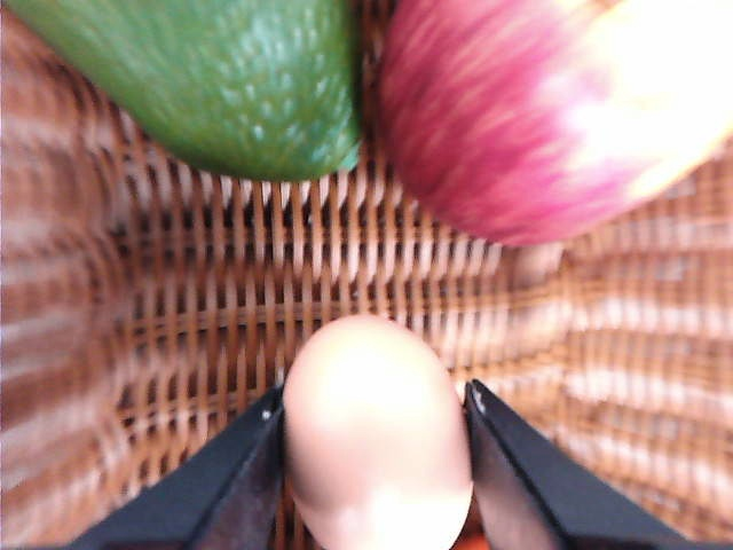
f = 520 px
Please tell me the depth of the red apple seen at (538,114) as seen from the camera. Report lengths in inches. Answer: Looks like 3.3 in.
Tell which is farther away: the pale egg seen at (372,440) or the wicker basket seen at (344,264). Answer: the wicker basket
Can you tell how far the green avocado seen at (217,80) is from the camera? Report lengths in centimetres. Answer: Estimated at 9.3 cm.
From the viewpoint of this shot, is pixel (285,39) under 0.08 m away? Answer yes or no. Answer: no
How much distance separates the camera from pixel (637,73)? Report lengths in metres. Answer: Depth: 0.083 m.
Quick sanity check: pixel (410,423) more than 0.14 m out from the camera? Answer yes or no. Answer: no
